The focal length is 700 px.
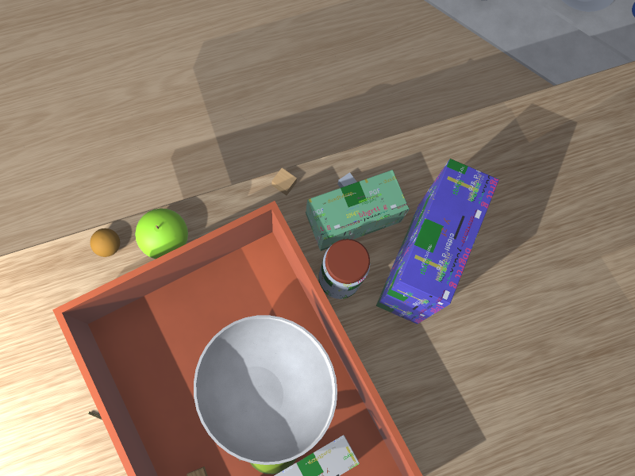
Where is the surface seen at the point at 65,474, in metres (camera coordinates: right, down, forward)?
(-0.328, 0.307, 0.905)

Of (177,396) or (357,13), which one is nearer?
(177,396)

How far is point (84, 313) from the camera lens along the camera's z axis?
0.892 m

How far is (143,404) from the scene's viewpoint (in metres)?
0.928

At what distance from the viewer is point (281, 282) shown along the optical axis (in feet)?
3.205

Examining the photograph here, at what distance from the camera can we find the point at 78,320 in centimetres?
90.3

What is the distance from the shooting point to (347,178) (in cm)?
100.1

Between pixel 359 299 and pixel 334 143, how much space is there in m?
0.971

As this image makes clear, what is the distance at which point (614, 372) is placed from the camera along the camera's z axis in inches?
38.38

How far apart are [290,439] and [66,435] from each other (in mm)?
307

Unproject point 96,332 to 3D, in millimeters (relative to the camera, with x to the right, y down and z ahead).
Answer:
(-301, 129, 947)

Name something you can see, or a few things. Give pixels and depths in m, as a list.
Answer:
- ball (105, 242): 0.941 m
- block (284, 182): 0.993 m
- box (438, 243): 0.802 m

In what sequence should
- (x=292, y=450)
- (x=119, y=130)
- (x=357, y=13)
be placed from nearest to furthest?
(x=292, y=450), (x=119, y=130), (x=357, y=13)

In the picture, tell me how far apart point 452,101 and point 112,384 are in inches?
52.75

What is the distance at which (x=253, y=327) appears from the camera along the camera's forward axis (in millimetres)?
860

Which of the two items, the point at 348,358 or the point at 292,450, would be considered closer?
the point at 292,450

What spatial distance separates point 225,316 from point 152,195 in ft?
3.099

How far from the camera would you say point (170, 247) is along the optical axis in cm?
92.9
